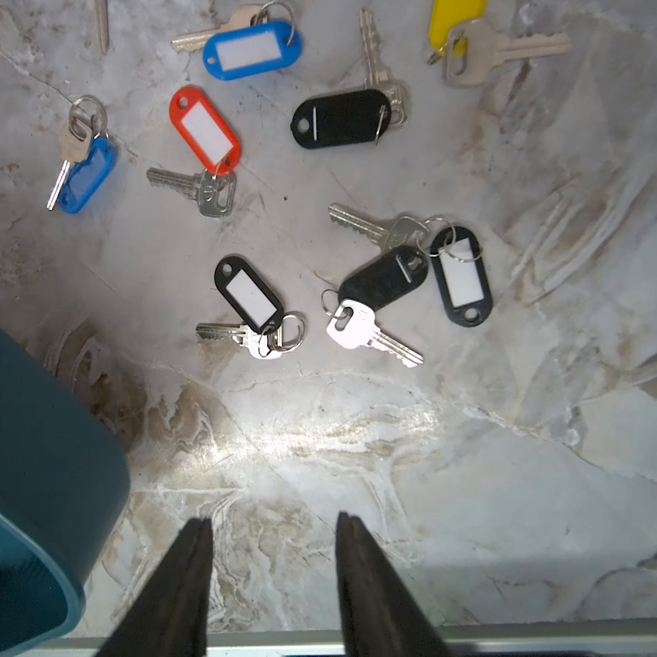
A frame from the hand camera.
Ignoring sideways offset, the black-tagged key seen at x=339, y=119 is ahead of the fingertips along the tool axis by 5.6 inches.
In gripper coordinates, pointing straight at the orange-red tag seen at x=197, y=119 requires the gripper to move up.
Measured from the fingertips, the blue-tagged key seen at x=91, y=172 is 8.1 inches away.
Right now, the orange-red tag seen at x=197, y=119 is 7.4 inches from the gripper tips.
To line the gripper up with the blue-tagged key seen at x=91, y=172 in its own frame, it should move 4.2 inches left and 2.7 inches up.
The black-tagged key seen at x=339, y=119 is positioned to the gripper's right.
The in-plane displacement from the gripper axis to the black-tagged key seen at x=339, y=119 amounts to 1.2 inches right and 3.6 inches up.
